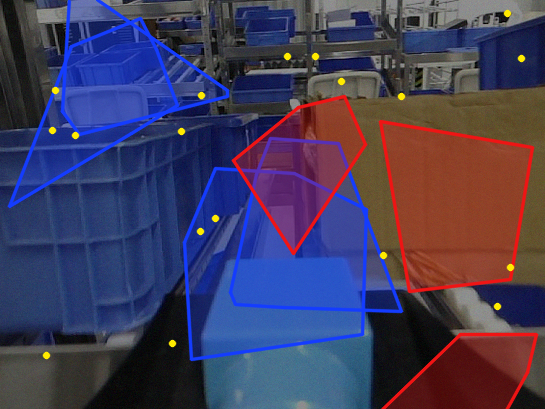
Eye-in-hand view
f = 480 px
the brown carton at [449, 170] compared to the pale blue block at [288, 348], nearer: the pale blue block
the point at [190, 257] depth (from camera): 56cm
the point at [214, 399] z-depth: 8cm
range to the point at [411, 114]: 45cm
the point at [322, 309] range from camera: 9cm
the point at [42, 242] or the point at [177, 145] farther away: the point at [177, 145]
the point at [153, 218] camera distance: 42cm
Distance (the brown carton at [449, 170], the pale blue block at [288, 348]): 41cm
